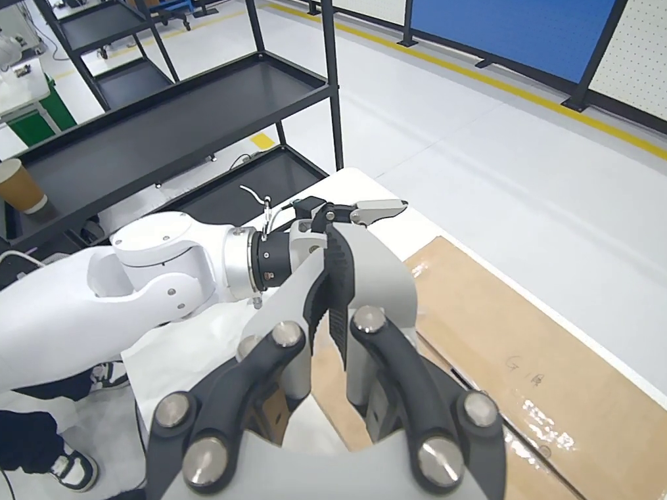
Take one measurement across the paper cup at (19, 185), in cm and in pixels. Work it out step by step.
True span ≈ 6.0 cm
Endpoints: (2, 198), (31, 177)
Apparent span = √((31 − 2)² + (198 − 177)²) = 36 px
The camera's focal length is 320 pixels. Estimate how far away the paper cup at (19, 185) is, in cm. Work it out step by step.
Distance = focal length × true span ÷ apparent span = 320 × 6.0 ÷ 36 = 53.3 cm
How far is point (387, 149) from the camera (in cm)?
182.2
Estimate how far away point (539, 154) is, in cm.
170.5
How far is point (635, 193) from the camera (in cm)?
148.6
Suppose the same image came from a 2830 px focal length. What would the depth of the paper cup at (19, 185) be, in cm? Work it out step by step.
Distance = focal length × true span ÷ apparent span = 2830 × 6.0 ÷ 36 = 471.7 cm
